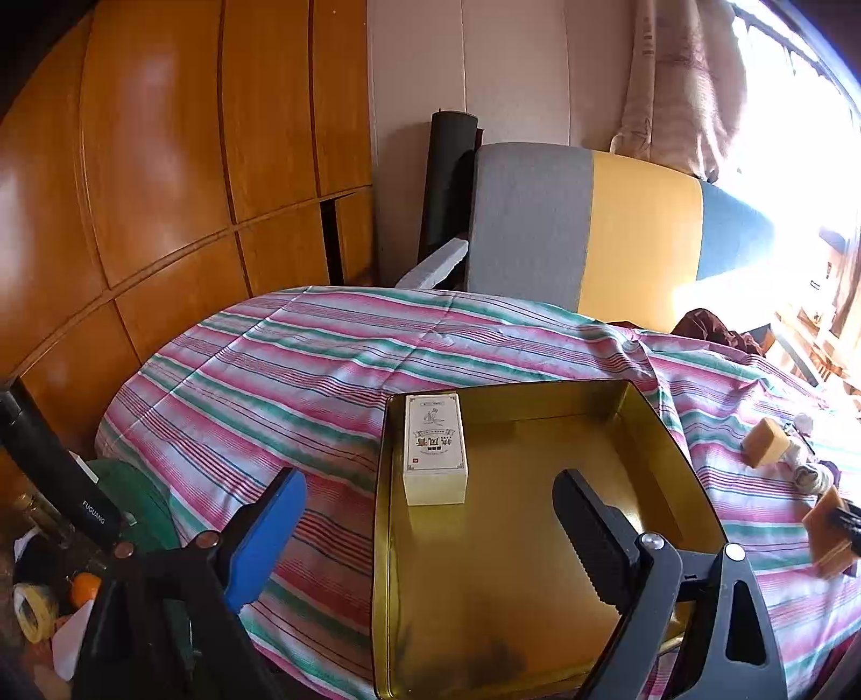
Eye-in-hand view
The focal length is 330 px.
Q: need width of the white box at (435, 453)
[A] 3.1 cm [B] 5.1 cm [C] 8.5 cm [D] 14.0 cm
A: B
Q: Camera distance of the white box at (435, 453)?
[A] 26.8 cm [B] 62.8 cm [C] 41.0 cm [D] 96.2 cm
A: A
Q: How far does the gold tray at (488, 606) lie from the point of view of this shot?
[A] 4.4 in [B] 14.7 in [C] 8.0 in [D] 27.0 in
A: C
